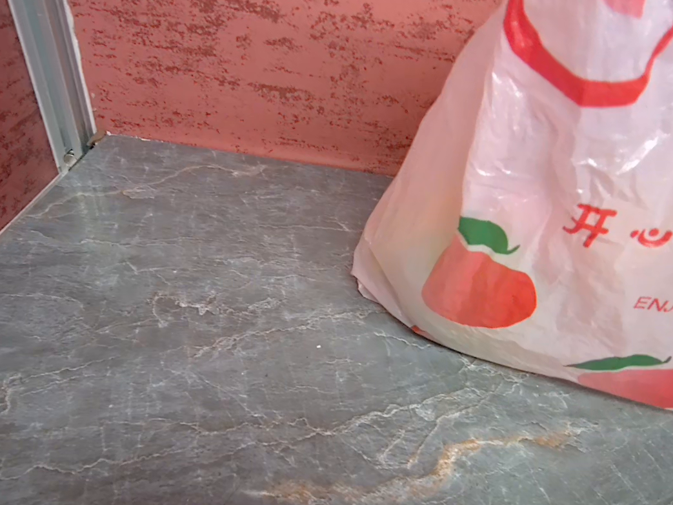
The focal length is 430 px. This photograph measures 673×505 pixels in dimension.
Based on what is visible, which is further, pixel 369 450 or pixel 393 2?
pixel 393 2

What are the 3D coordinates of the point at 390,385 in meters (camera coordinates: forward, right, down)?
(0.247, 0.030, 0.072)

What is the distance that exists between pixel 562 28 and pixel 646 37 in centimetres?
2.0

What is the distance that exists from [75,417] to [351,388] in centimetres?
14.5

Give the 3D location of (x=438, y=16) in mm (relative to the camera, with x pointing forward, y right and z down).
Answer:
(389, 81, -179)

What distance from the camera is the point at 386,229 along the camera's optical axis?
0.828ft

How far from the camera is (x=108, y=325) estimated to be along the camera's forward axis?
0.249 meters

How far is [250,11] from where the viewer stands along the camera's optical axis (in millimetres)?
391

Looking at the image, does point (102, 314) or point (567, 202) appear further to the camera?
point (102, 314)

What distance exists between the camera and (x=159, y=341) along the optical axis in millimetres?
245

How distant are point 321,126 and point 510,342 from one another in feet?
0.970

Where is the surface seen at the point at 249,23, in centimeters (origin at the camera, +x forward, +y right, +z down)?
(39.6, -7.8, -18.5)

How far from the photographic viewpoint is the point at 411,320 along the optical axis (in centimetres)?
26.7

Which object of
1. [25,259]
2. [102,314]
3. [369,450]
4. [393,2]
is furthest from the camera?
[393,2]

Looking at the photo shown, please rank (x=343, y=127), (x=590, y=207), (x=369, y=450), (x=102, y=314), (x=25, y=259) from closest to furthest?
(x=590, y=207)
(x=369, y=450)
(x=102, y=314)
(x=25, y=259)
(x=343, y=127)

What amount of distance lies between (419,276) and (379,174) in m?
0.254

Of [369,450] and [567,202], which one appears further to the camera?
[369,450]

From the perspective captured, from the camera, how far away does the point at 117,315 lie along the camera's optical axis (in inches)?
10.01

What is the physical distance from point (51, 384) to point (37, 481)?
0.168ft

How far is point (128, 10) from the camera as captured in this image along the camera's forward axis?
0.393 metres

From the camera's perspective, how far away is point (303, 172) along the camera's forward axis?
0.422 meters

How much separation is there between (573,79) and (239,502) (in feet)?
0.633

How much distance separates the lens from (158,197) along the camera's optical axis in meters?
0.356
